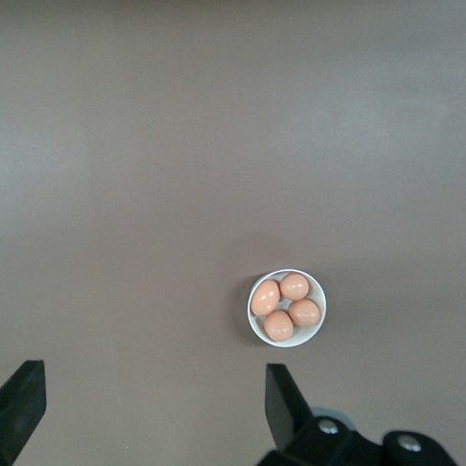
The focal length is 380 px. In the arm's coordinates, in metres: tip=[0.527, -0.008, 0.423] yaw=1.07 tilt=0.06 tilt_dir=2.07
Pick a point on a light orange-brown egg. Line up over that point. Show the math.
Light orange-brown egg: pixel (303, 311)
Where the gripper would land: (165, 254)
Offset right in the picture ≈ 0.203 m
Offset up in the picture ≈ -0.084 m
Picture right, in the arm's axes = (cos(yaw), sin(yaw)) = (cos(1.07), sin(1.07)) = (0.480, 0.877)
Picture up, in the arm's axes = (-sin(yaw), cos(yaw)) = (-0.877, 0.480)
Move = offset right * picture right + offset up * picture up = 0.203 * (0.480, 0.877) + (-0.084) * (-0.877, 0.480) = (0.171, 0.138) m
Goal = tip + move = (0.527, -0.008) + (0.171, 0.138) = (0.698, 0.130) m
Distance to move = sqrt(0.171^2 + 0.138^2) = 0.220 m
Lined up before moving (within 0.02 m)? 0.220 >= 0.02, so no
